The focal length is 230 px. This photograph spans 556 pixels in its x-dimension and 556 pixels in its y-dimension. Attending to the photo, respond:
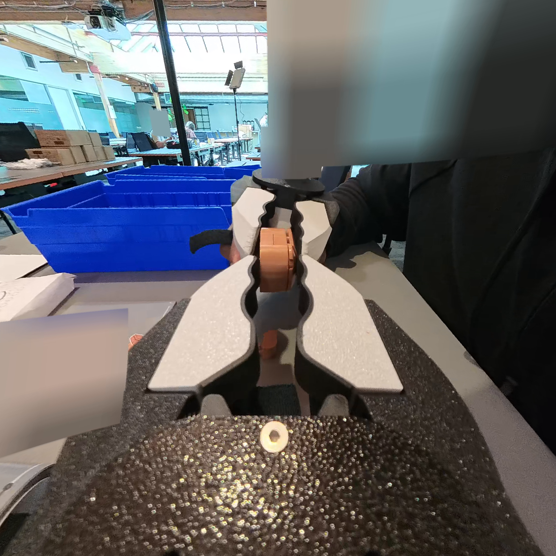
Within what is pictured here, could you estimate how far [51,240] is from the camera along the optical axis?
12.76 inches

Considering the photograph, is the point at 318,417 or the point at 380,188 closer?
the point at 318,417

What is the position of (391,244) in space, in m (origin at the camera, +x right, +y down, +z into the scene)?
(0.258, -0.076, 0.531)

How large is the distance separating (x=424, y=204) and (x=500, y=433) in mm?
235

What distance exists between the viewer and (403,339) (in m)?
0.077

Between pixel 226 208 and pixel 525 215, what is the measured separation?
42.7 cm

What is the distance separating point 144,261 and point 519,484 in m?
0.436

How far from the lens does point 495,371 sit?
205 mm

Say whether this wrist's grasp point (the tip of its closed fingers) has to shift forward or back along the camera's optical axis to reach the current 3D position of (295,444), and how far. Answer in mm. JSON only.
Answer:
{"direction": "back", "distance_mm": 95}

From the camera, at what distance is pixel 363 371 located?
6.7cm

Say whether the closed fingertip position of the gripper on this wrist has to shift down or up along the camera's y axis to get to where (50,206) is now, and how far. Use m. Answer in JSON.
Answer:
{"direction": "up", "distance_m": 0.099}

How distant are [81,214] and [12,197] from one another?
1.924 metres

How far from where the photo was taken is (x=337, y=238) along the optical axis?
0.372m

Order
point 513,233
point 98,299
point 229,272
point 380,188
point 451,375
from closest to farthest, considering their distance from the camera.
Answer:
point 229,272 → point 513,233 → point 451,375 → point 98,299 → point 380,188

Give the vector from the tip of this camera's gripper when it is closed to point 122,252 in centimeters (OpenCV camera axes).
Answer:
(-22.6, -2.6, 19.8)

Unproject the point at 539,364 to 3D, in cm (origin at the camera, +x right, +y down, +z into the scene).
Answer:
(18.8, 6.2, 16.8)

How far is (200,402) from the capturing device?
0.063m

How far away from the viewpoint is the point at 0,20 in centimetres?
406.7

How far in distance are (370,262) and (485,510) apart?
377 millimetres

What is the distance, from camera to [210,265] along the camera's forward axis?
1.192ft

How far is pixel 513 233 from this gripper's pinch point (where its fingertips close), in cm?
18.9

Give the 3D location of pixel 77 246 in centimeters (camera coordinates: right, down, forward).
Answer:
(-28.5, -4.5, 33.2)

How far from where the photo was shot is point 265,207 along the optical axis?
184 millimetres

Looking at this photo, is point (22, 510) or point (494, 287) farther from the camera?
point (494, 287)

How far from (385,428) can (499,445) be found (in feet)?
0.642

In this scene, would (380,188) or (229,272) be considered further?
(380,188)

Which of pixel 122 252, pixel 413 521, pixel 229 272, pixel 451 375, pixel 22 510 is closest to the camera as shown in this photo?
pixel 413 521
